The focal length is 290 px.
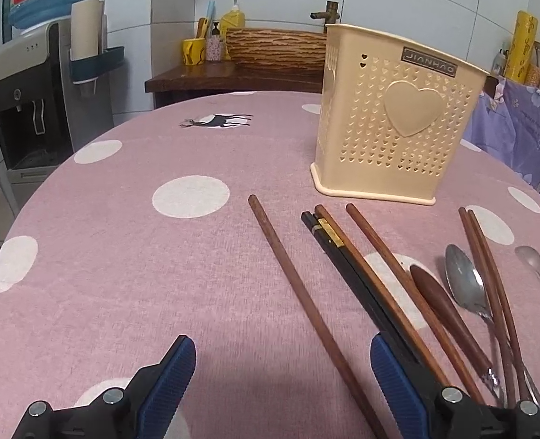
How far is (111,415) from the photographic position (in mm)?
57

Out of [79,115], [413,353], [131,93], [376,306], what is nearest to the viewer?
[413,353]

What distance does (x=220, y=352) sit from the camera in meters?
0.141

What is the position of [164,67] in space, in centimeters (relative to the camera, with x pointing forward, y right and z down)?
(84.5, -35.5, -52.5)

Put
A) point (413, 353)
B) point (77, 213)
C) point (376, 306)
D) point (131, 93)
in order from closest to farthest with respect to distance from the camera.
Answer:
point (413, 353), point (376, 306), point (77, 213), point (131, 93)

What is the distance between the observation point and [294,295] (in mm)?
175

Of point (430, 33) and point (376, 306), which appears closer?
point (376, 306)

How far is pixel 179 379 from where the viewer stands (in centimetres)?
8.9

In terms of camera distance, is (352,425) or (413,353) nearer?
(352,425)

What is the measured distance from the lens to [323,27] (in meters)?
0.977

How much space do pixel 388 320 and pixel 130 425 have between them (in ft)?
0.490

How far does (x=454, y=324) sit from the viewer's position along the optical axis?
151 millimetres

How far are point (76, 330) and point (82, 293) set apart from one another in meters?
0.029

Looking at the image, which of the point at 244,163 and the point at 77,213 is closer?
the point at 77,213

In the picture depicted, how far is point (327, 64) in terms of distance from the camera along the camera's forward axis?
0.230 m

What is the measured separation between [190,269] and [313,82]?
0.703 m

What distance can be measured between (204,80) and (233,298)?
29.04 inches

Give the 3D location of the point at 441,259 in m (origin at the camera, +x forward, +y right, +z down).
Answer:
(0.209, 0.141, 0.029)

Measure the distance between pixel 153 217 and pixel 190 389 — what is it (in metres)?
0.147

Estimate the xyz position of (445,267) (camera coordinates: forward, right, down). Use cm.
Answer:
(18.5, 13.0, 3.2)

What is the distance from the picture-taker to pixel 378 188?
0.870 feet

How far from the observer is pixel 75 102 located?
2.068 ft

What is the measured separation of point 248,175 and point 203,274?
0.133m
